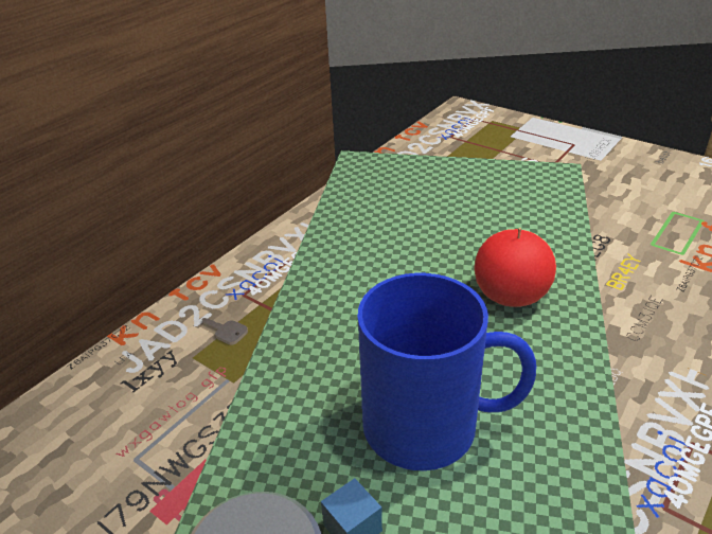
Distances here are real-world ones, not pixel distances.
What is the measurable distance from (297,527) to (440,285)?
187 mm

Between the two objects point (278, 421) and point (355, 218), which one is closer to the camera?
point (278, 421)

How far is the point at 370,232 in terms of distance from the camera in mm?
716

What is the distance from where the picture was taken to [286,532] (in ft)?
1.328

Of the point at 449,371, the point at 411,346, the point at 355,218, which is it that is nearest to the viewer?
the point at 449,371

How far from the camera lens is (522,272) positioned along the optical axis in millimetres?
570

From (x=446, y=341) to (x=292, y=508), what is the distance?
0.168 metres

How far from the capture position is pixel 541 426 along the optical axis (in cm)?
50.5

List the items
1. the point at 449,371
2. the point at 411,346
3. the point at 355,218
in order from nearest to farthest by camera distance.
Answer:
the point at 449,371 < the point at 411,346 < the point at 355,218

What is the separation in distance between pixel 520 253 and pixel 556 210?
7.43 inches

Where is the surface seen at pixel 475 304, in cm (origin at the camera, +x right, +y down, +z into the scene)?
(8.1, 2.6, 45.6)

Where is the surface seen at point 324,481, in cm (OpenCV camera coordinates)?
(-2.2, 15.2, 47.3)

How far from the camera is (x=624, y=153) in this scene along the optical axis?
833mm

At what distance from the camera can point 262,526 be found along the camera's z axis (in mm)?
409

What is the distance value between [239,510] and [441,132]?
612mm

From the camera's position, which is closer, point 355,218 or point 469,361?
point 469,361

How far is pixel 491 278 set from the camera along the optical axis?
0.582 meters

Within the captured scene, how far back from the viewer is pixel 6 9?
0.669 meters

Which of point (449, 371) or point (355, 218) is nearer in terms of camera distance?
point (449, 371)

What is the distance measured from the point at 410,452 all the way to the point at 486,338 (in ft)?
0.322

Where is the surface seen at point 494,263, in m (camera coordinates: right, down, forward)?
(0.120, -0.003, 0.579)

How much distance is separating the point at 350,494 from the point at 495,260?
0.246 metres

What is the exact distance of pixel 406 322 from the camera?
19.70 inches
